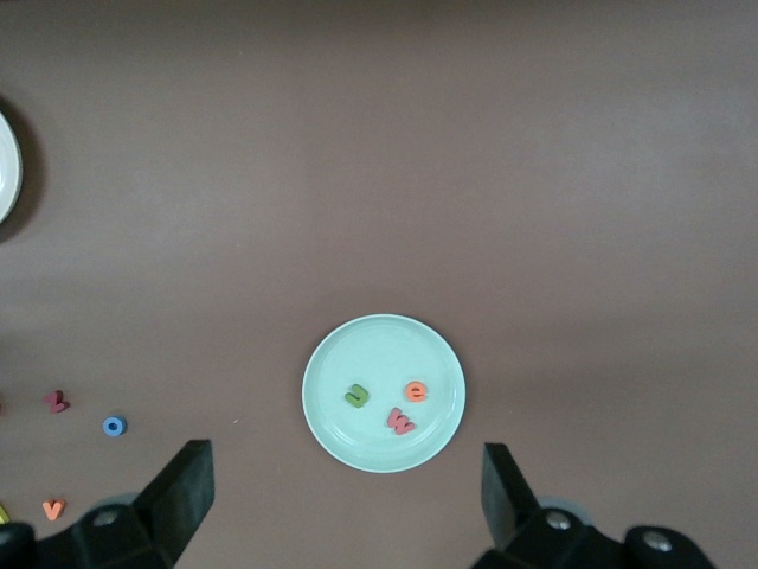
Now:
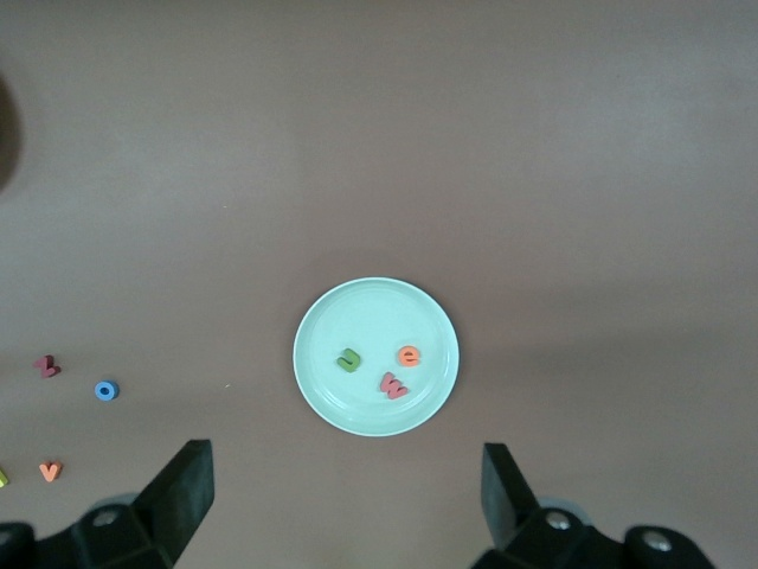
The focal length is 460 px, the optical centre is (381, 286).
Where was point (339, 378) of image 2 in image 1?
[347, 414]
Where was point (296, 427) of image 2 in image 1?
[303, 463]
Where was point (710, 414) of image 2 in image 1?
[714, 449]
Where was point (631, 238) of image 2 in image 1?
[630, 276]
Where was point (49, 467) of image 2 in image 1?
[52, 505]
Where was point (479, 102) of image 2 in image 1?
[482, 147]
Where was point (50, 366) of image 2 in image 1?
[59, 402]
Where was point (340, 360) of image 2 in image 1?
[348, 396]
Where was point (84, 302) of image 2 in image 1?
[97, 338]
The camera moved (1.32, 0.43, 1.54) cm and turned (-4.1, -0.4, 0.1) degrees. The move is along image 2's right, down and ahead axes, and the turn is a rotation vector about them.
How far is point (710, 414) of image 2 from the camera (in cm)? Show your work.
In image 1: (714, 449)
Lens distortion: small
With the camera's turn undone = (714, 449) rotated by (4.1, 0.4, -0.1) degrees = (712, 413)
Disparity in x = 712 - 710 = 2 px, too small to triangulate
Depth ~ 57.9 cm
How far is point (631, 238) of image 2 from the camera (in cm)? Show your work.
In image 1: (630, 276)
Lens distortion: small
With the camera's turn undone = (630, 276) rotated by (4.1, 0.4, -0.1) degrees = (635, 242)
Disparity in x = 635 - 631 = 4 px, too small to triangulate
Depth ~ 54.5 cm
